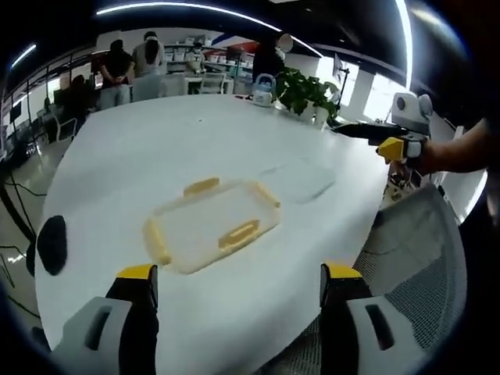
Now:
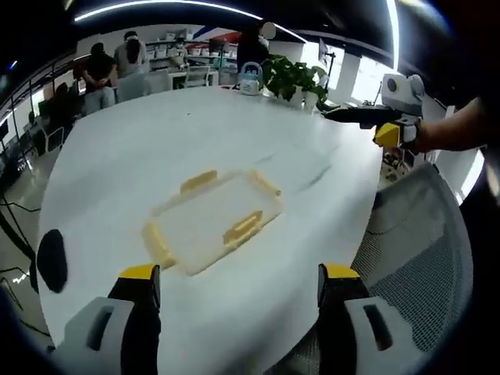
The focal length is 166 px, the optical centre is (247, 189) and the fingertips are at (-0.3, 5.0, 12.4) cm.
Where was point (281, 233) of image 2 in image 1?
[277, 243]
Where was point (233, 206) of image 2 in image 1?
[232, 213]
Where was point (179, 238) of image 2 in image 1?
[177, 238]
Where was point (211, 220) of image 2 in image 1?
[209, 225]
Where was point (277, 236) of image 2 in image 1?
[273, 246]
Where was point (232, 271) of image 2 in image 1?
[225, 274]
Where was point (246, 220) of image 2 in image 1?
[242, 228]
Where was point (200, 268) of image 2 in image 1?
[194, 268]
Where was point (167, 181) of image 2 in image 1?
[172, 183]
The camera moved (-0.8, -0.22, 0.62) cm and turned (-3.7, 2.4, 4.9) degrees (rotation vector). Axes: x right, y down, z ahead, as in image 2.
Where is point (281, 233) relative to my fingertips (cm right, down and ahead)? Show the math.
Same point in image 1: (277, 243)
Lens distortion: small
With the camera's turn undone = (277, 243) rotated by (3.7, -2.4, -4.9) degrees = (273, 229)
Shift in x = 273 − 281 = -8 px, too small to triangulate
Depth by eye ≈ 21.0 cm
Right of the camera ≈ 4.6 cm
Down from the camera ≈ 5.8 cm
From the fingertips = (right, down, depth) − fingertips = (4.6, 5.8, 21.0) − (-0.3, 5.0, 12.4) = (4.9, 0.8, 8.6) cm
Is that point where the fingertips would close? no
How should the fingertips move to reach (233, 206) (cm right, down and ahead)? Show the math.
Same point in image 1: (232, 213)
Lens distortion: small
With the camera's turn undone = (232, 213) rotated by (3.7, -2.4, -4.9) degrees = (227, 204)
Shift in x = 227 − 233 = -6 px, too small to triangulate
Depth by eye ≈ 23.3 cm
Right of the camera = (x − centre x) × depth ÷ focal length = (233 − 247) × 23.3 ÷ 166 = -2.0 cm
Down from the camera = (y − centre y) × depth ÷ focal length = (206 − 189) × 23.3 ÷ 166 = 2.4 cm
From the fingertips = (right, down, depth) − fingertips = (-2.0, 2.4, 23.3) − (-0.3, 5.0, 12.4) = (-1.7, -2.6, 10.9) cm
Is that point where the fingertips would close? no
